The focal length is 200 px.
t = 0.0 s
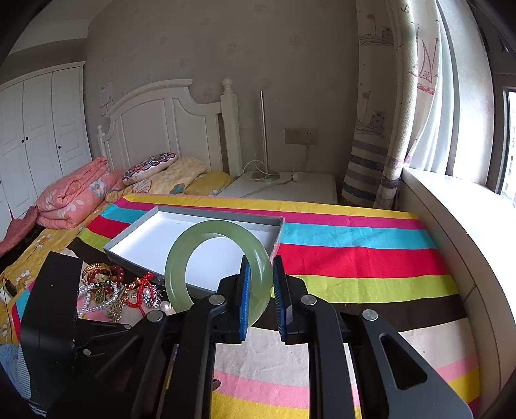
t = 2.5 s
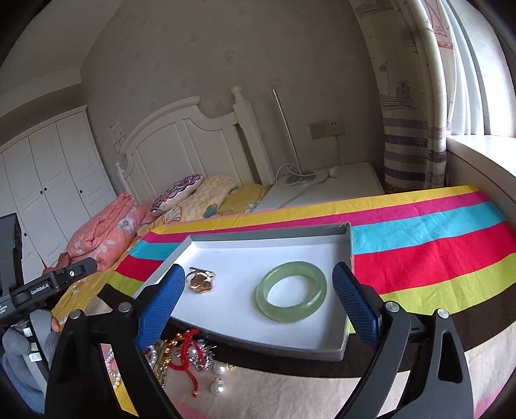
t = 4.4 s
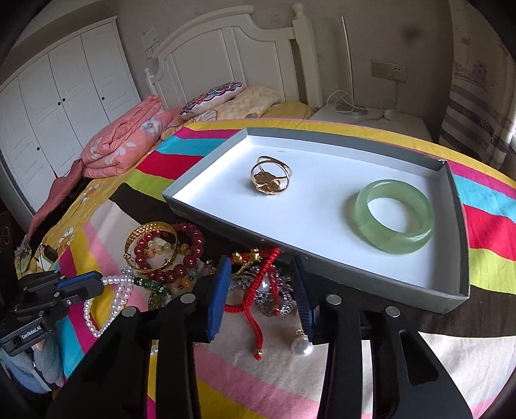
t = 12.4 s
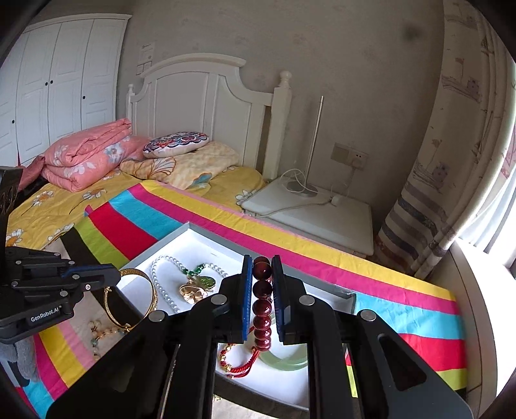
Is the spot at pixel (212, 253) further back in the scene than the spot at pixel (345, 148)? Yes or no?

no

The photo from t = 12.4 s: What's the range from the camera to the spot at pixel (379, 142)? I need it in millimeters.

The spot at pixel (379, 142) sits about 779mm away.

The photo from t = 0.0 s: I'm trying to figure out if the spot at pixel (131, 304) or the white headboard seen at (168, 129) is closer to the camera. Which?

The closer one is the spot at pixel (131, 304).

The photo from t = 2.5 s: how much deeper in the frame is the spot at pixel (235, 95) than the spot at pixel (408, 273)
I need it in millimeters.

736mm, approximately.

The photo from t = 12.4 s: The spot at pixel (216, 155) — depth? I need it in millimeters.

I'd say 986mm.

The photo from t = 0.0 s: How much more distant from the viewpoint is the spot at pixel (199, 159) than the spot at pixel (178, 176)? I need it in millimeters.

198mm farther.

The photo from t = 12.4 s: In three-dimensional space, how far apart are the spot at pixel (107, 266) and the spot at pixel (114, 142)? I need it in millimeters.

Just about 1136mm.

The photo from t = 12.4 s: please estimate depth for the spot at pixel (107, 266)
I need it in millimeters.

139mm or so.

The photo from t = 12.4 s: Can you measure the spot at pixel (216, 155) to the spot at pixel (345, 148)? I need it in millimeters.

~652mm

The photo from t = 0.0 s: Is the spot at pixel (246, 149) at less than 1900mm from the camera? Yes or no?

yes

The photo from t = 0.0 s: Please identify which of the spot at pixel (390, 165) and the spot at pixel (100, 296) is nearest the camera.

The closer one is the spot at pixel (100, 296).

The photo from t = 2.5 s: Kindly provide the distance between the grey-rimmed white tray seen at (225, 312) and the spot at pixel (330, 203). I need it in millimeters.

Approximately 269mm.

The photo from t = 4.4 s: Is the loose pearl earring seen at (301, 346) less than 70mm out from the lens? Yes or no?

no

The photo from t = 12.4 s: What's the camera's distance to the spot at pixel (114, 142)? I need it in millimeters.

Looks like 890mm.

